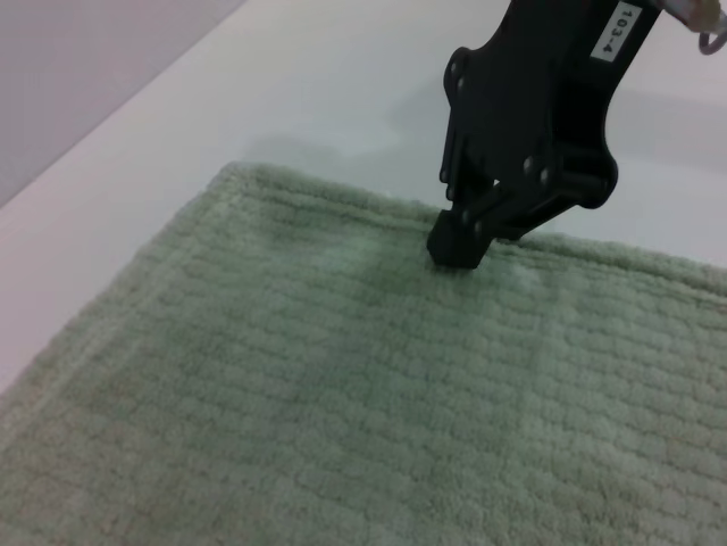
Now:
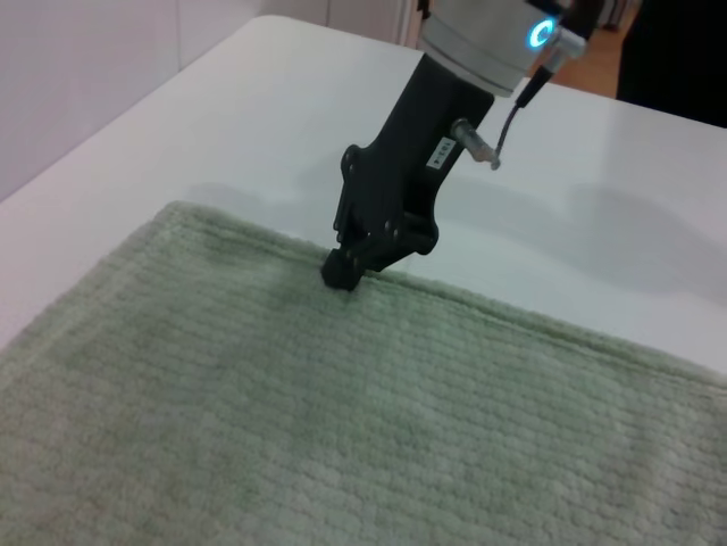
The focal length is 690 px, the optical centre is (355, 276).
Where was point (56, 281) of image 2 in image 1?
[83, 284]
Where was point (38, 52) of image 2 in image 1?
out of view
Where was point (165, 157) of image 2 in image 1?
[224, 106]
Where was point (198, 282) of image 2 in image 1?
[266, 272]
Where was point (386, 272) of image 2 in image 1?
[532, 236]
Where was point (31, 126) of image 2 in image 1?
[49, 82]
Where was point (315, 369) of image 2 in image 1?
[439, 395]
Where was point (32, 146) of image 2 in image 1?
[55, 108]
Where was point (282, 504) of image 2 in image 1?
out of view
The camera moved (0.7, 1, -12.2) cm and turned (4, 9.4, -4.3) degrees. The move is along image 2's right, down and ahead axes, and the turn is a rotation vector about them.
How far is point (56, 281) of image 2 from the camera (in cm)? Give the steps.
In image 1: (83, 284)
Lens distortion: small
Without the rotation = (83, 284) rotated by (-4, -9.4, 4.3) degrees = (-61, 308)
Shift in x = -61 - 56 = -117 px
Pixels from centre = -61 - 355 = -416 px
Depth = (focal length · move right - pixels from centre · move ahead) / shift = (690 · 0.7 - (-416) · (-12.2)) / (-117) = (483 - 5075.2) / (-117) = -4592.2 / (-117) = 39.2 cm
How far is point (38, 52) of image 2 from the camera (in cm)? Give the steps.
In image 1: out of view, so can't triangulate
Depth by eye ≈ 43.2 cm
